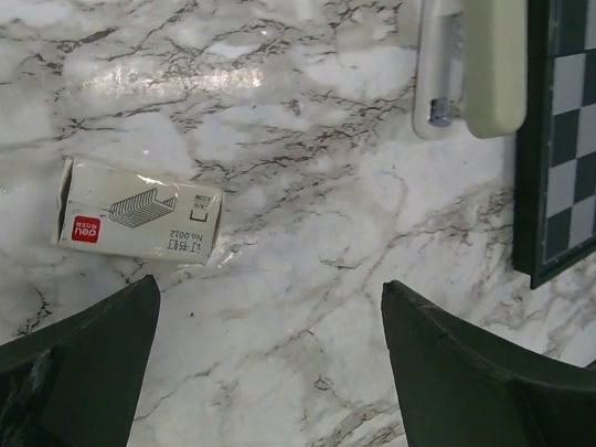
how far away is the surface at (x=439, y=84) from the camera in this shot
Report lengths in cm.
Approximately 23.9 cm

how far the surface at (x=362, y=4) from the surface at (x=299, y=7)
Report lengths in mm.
Approximately 37 mm

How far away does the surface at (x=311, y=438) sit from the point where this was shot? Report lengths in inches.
Approximately 9.7 in

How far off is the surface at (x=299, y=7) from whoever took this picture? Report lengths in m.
Approximately 0.192 m

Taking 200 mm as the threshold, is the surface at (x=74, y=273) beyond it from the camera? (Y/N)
N

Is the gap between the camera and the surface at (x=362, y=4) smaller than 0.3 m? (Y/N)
Y

